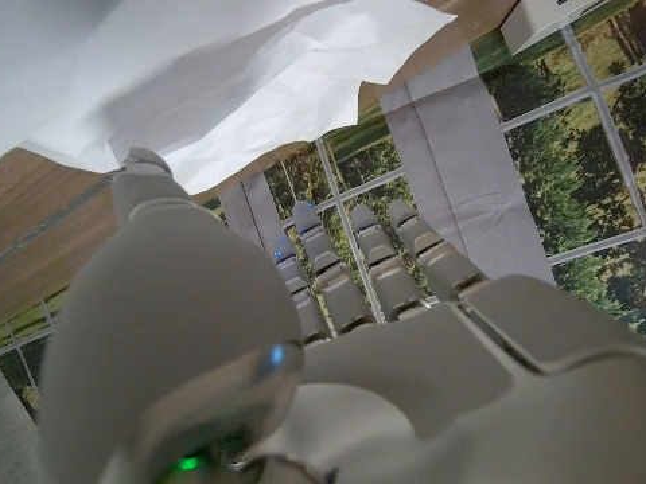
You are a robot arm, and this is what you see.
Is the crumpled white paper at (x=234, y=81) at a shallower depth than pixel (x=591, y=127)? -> yes
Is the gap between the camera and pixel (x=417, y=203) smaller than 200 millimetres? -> no
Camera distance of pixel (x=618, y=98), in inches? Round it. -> 17 inches
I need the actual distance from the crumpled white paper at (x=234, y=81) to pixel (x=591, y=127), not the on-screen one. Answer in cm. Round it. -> 50 centimetres
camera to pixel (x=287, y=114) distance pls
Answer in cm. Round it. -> 32 centimetres
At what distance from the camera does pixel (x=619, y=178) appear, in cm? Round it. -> 43 centimetres
